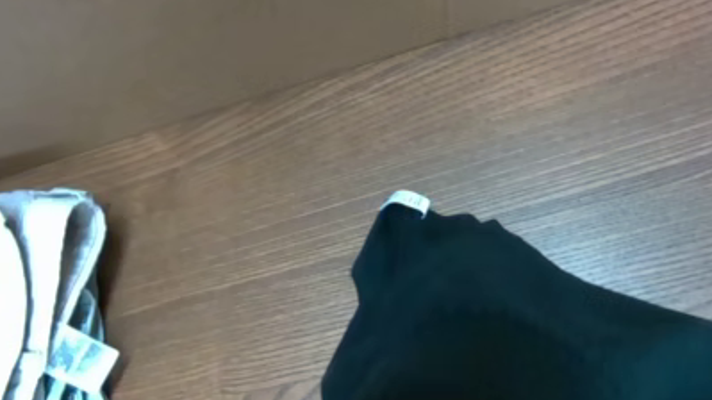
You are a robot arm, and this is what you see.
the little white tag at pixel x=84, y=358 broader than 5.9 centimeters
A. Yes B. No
B
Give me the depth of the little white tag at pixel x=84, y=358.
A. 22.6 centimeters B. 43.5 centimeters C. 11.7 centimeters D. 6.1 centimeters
B
